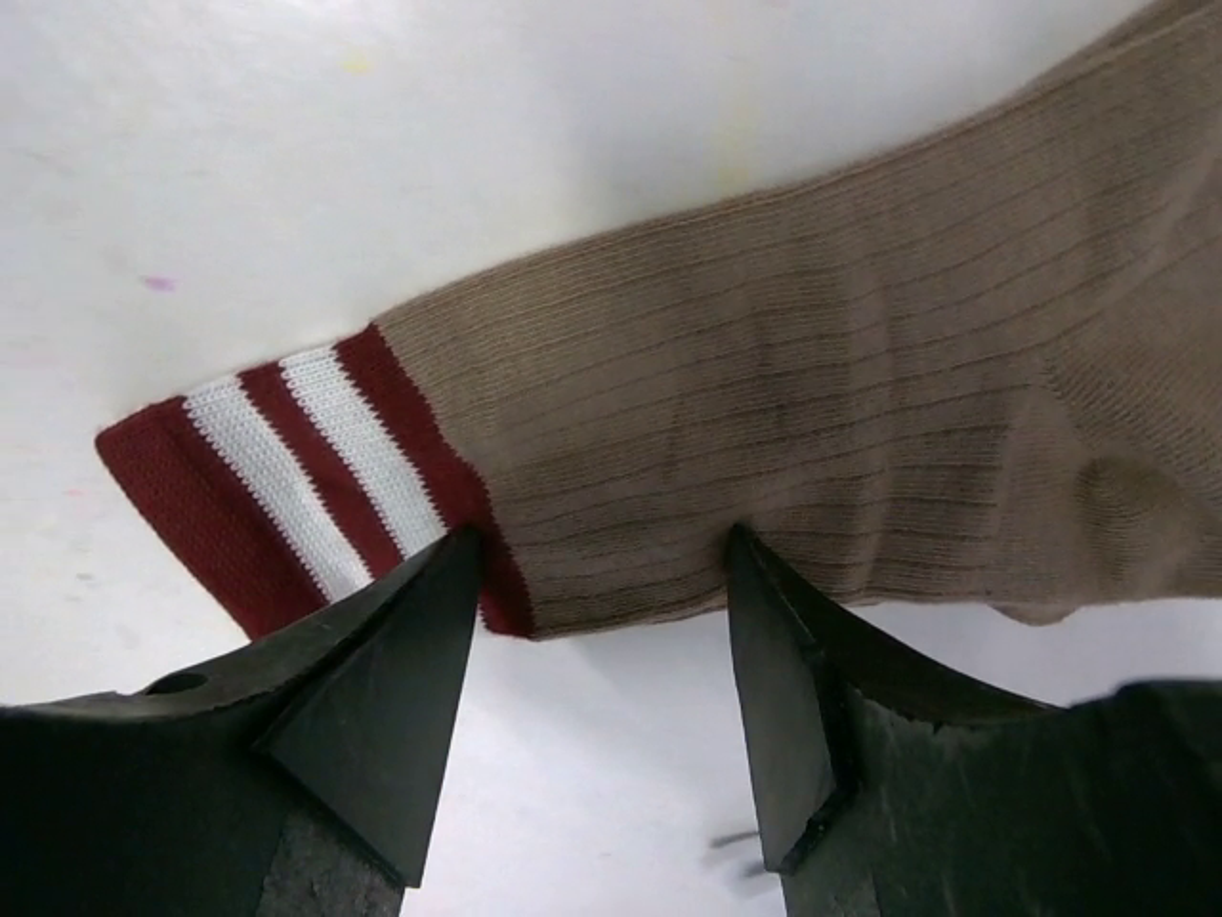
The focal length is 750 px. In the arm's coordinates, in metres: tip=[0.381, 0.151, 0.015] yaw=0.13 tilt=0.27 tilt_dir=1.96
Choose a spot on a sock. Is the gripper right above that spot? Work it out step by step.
Sock: at (930, 363)
Spot straight below the gripper: (599, 547)
Offset right in the image ≈ 0.054 m
Offset up in the image ≈ 0.043 m
Image right, in the arm's axes = (cos(yaw), sin(yaw)) = (cos(0.13), sin(0.13)) = (0.992, 0.130)
Image up, in the arm's axes = (-sin(yaw), cos(yaw)) = (-0.130, 0.992)
Move = offset right × image right + offset up × image up = 0.054 × (0.992, 0.130) + 0.043 × (-0.130, 0.992) = (0.048, 0.050) m
New position = tip + move = (0.381, 0.151) + (0.048, 0.050) = (0.429, 0.201) m
Distance to move = √(0.048² + 0.050²) = 0.069 m
Lined up (within 0.02 m)? 0.069 ≥ 0.02, so no
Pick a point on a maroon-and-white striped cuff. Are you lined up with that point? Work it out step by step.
Maroon-and-white striped cuff: at (302, 472)
Spot straight below the gripper: (599, 547)
Offset right in the image ≈ -0.056 m
Offset up in the image ≈ 0.017 m
Image right, in the arm's axes = (cos(yaw), sin(yaw)) = (cos(0.13), sin(0.13)) = (0.992, 0.130)
Image up, in the arm's axes = (-sin(yaw), cos(yaw)) = (-0.130, 0.992)
Move = offset right × image right + offset up × image up = -0.056 × (0.992, 0.130) + 0.017 × (-0.130, 0.992) = (-0.058, 0.010) m
New position = tip + move = (0.381, 0.151) + (-0.058, 0.010) = (0.323, 0.161) m
Distance to move = √((-0.058)² + 0.010²) = 0.059 m
Lined up (within 0.02 m)? 0.059 ≥ 0.02, so no
